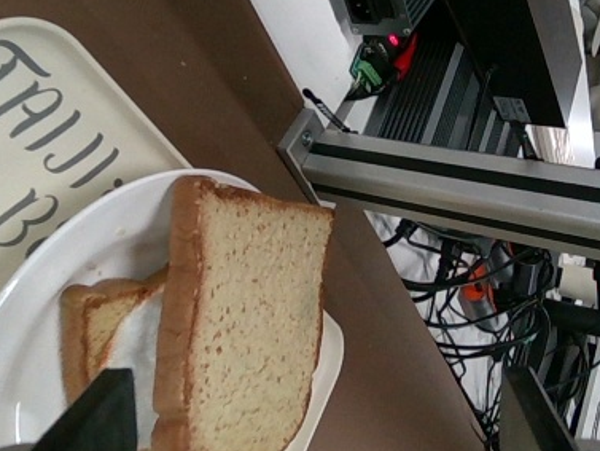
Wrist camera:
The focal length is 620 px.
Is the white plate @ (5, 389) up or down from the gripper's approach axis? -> down
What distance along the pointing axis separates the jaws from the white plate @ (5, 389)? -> 10.2 cm
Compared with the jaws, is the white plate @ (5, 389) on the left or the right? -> left
